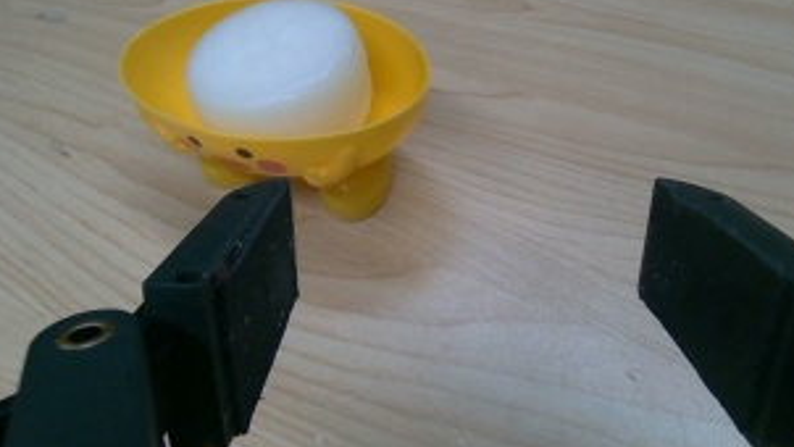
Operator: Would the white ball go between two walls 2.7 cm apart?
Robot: no
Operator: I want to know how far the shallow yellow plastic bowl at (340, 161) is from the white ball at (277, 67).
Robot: 3.9 cm
